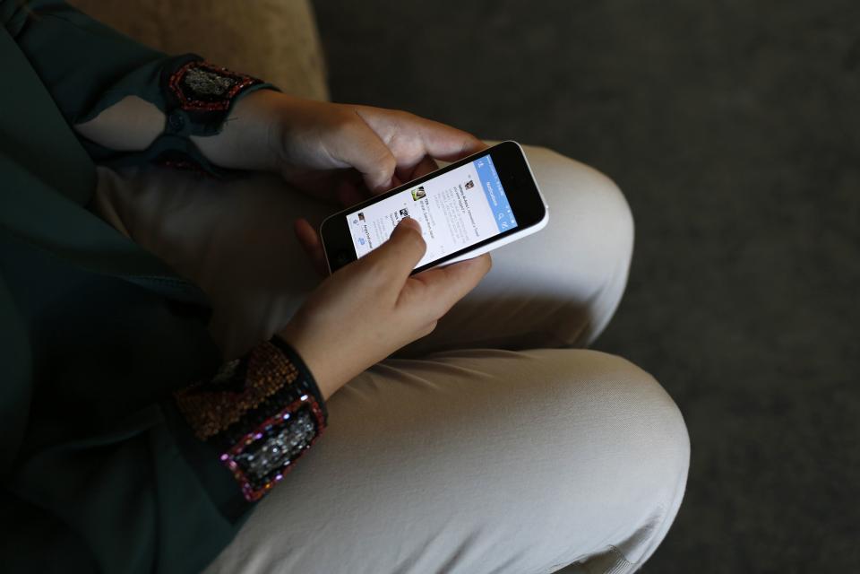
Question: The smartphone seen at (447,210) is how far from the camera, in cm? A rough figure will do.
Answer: 44 centimeters

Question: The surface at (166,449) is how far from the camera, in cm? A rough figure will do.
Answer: 34 centimeters

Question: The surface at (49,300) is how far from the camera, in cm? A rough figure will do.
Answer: 38 centimeters

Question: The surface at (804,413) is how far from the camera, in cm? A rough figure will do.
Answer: 62 centimeters

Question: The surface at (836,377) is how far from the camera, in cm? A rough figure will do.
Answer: 63 centimeters

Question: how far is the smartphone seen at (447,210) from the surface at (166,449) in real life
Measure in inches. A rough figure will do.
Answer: 7 inches

